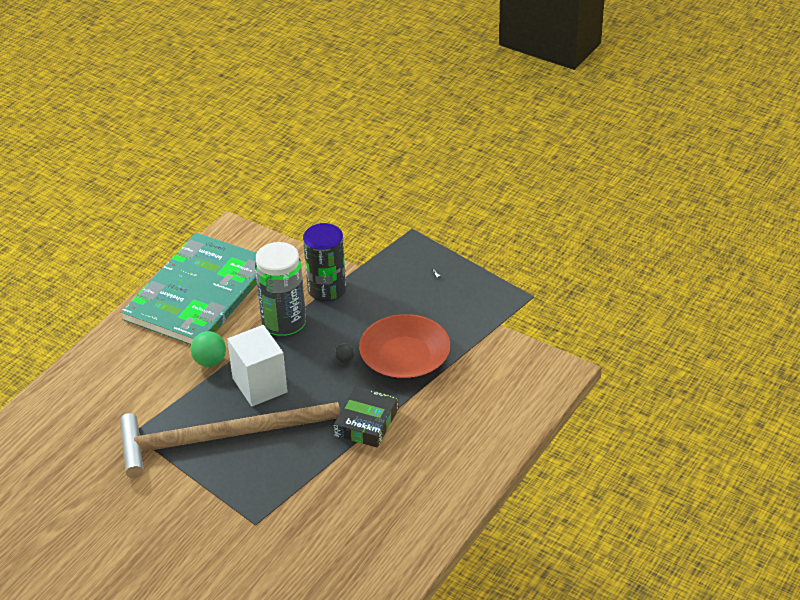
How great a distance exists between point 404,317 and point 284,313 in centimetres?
19.7

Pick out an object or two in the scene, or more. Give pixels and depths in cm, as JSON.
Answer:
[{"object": "ball", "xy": [208, 349], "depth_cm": 244.5}, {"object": "hammer", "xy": [211, 431], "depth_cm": 234.9}]

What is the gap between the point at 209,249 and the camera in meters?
2.675

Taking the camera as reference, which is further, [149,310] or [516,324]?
[516,324]

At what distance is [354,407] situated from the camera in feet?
7.783

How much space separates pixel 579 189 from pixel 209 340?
1.594m

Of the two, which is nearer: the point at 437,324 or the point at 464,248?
the point at 437,324

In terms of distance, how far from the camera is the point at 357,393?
7.855 ft

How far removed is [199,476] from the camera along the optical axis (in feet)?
7.586

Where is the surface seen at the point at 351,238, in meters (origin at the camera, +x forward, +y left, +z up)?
(3.699, 0.116, 0.147)

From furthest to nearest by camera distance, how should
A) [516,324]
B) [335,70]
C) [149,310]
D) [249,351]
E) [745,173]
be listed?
[335,70] → [745,173] → [516,324] → [149,310] → [249,351]

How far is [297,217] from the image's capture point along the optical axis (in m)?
3.762

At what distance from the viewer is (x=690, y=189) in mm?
3806

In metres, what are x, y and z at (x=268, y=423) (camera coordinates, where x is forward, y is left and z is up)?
(2.361, 0.201, -0.189)

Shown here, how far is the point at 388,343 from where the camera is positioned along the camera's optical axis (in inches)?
98.75

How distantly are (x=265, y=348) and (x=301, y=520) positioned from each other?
0.289 metres

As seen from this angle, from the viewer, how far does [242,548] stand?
2212mm

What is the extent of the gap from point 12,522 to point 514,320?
4.906 ft
